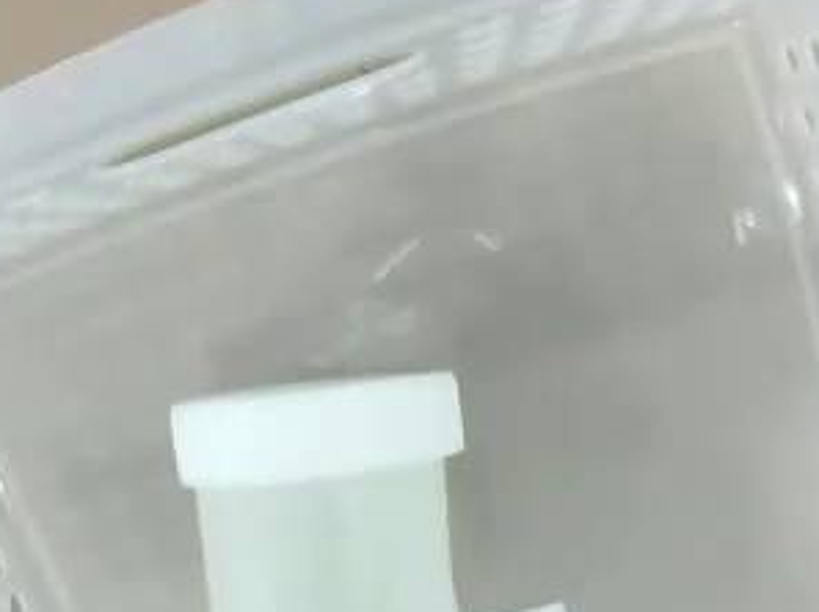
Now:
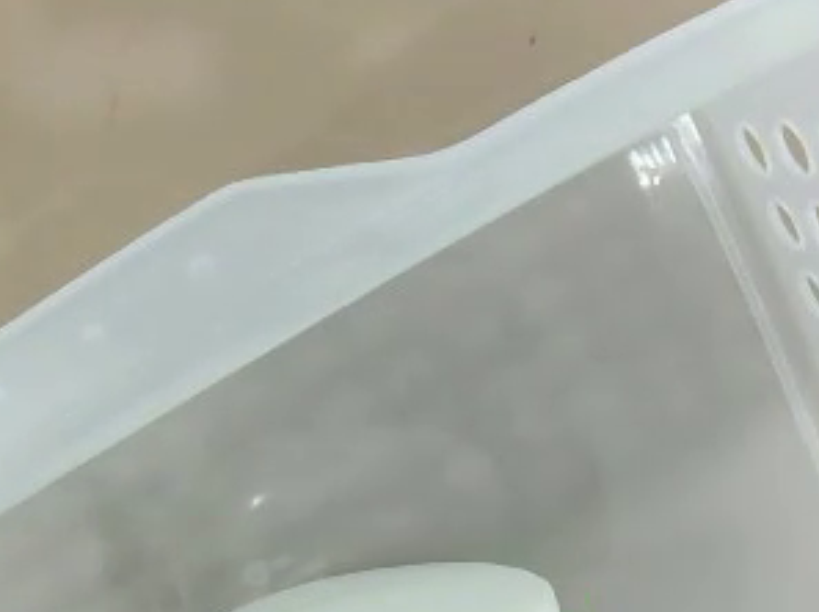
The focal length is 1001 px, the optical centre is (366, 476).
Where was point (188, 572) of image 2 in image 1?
[303, 299]
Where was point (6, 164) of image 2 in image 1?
out of view
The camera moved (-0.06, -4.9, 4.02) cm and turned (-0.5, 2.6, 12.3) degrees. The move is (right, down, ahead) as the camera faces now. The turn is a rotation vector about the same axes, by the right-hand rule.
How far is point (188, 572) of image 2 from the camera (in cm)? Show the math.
Match in image 1: (303, 299)
Lens distortion: small
Without the rotation = (303, 299) rotated by (0.5, -2.6, -12.3) degrees = (220, 312)
Disparity in y = 312 - 572 = -260 px
Pixels from centre = 312 - 476 = -164 px
Depth = (focal length * move down - pixels from centre * move ahead) / disparity = (1001 * (-4.9) - (-164) * 4.02) / (-260) = (-4904.9 - (-659.28)) / (-260) = -4245.62 / (-260) = 16.3 cm
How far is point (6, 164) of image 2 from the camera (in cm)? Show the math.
Match in image 1: out of view, so can't triangulate
Estimated depth ~ 13.8 cm
